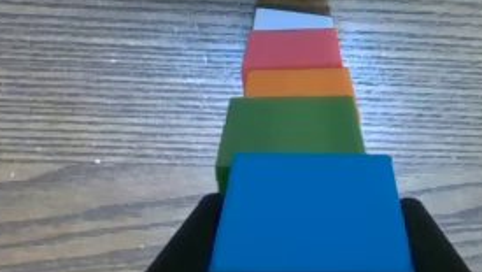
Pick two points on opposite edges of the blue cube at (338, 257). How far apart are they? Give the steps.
Actual size ~ 2.6 cm
Opposite edges: (212, 257), (411, 257)
Size in pixels = 411 - 212 = 199 px
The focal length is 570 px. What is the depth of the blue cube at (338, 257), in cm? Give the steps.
Depth = focal length * actual size / size in pixels = 570 * 2.6 / 199 = 7.4 cm
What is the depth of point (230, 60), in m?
0.20
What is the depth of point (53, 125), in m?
0.21
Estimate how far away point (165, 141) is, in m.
0.21
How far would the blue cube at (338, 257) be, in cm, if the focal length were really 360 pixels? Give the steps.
Depth = focal length * actual size / size in pixels = 360 * 2.6 / 199 = 4.7 cm
